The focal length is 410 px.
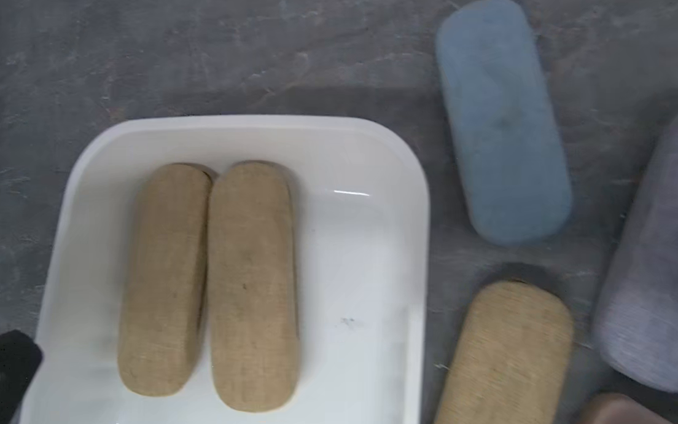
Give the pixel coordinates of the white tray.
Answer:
[245,123]

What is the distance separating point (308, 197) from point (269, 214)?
4.3cm

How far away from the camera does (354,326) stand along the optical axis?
29.1cm

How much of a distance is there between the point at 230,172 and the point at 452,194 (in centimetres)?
16.1

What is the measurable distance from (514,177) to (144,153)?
26.3 centimetres

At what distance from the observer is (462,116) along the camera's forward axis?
0.923ft

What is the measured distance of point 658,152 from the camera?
0.833 ft

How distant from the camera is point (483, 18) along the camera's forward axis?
0.294 m

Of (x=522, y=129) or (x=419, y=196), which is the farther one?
(x=522, y=129)

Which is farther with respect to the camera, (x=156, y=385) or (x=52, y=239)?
(x=52, y=239)

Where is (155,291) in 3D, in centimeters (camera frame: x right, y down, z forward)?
(-13.4, 5.5, 29.4)

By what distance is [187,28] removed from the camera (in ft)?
1.309

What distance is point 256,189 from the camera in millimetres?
295

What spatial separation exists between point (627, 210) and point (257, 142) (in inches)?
9.76

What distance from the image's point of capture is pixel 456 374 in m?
0.246

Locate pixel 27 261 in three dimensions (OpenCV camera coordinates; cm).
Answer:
(-29.0, 4.4, 37.7)

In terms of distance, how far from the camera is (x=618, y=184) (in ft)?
0.914

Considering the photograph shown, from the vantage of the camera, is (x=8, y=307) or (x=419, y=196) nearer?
(x=419, y=196)
